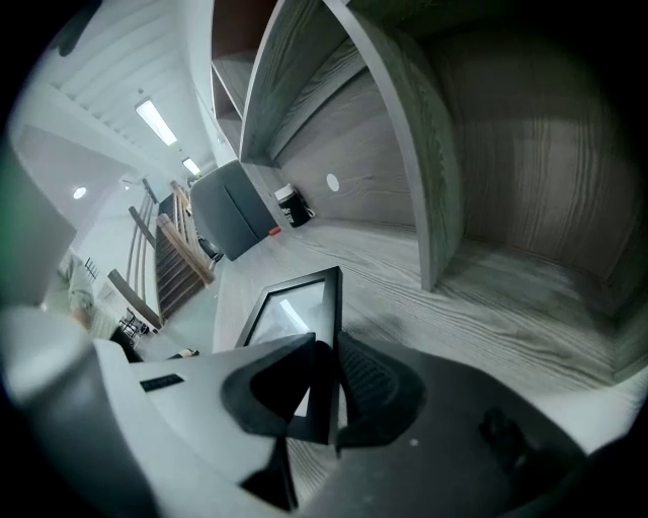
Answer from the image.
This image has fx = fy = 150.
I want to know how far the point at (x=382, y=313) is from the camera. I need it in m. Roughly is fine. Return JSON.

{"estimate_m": 0.17}

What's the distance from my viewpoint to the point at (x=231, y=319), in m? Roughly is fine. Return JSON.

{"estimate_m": 0.29}

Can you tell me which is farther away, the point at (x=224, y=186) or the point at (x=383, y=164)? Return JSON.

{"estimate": "point at (x=224, y=186)"}

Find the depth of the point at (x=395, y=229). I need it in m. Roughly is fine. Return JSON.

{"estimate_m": 0.29}

